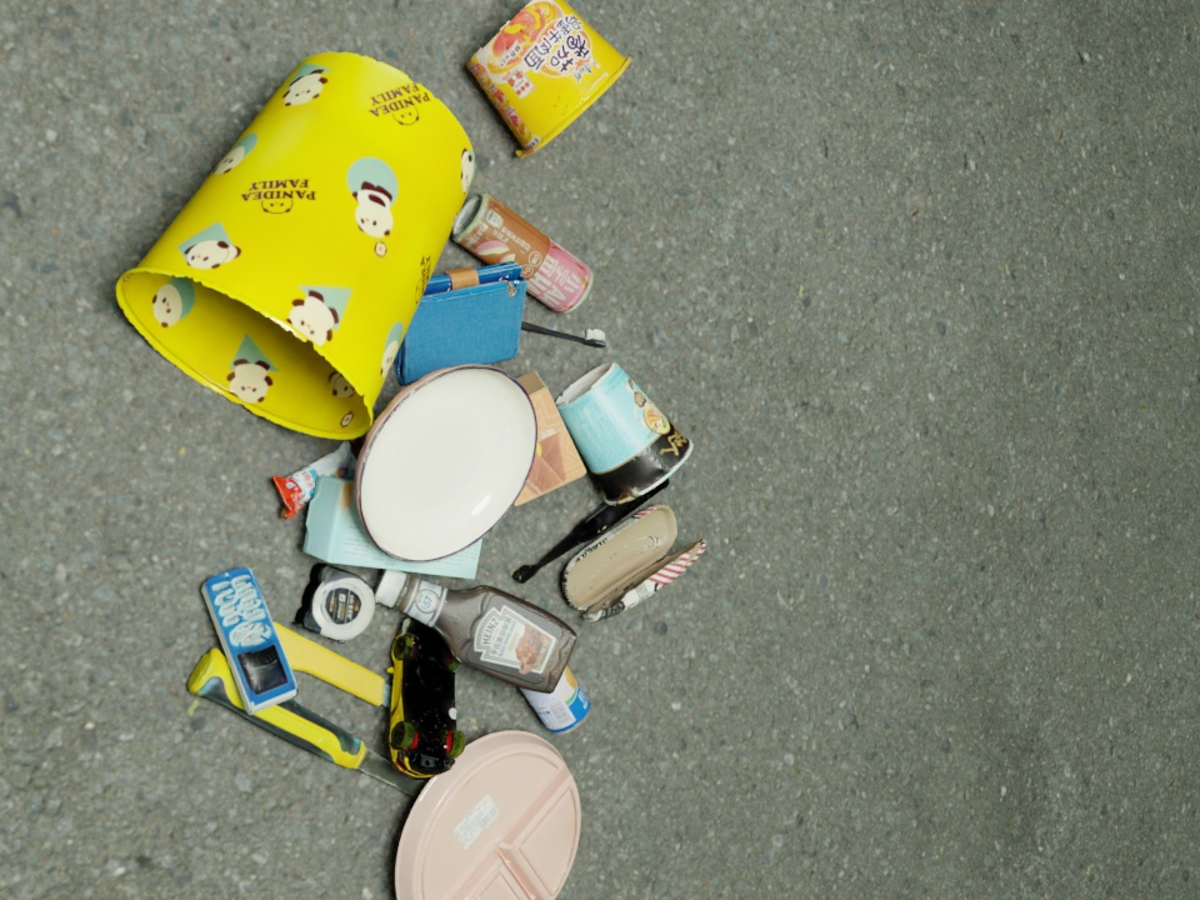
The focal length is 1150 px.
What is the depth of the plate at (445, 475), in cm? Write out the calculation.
Endpoints: (444, 368), (444, 557)
Real size ≈ 16.8 cm
Size in pixels = 557 − 368 = 189 px
Depth = focal length × real size / size in pixels = 1150 × 16.8 / 189 = 102.2 cm
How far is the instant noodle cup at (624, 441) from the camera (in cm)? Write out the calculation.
Endpoints: (578, 379), (658, 485)
Real size ≈ 13.8 cm
Size in pixels = √((658 − 578)² + (485 − 379)²) = 133 px
Depth = focal length × real size / size in pixels = 1150 × 13.8 / 133 = 119.3 cm
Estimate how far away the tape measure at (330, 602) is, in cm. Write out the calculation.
Endpoints: (303, 592), (373, 616)
Real size ≈ 6.9 cm
Size in pixels = √((373 − 303)² + (616 − 592)²) = 74 px
Depth = focal length × real size / size in pixels = 1150 × 6.9 / 74 = 107.2 cm
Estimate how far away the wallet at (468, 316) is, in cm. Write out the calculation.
Endpoints: (407, 329), (522, 329)
Real size ≈ 11.2 cm
Size in pixels = 522 − 407 = 115 px
Depth = focal length × real size / size in pixels = 1150 × 11.2 / 115 = 112.0 cm
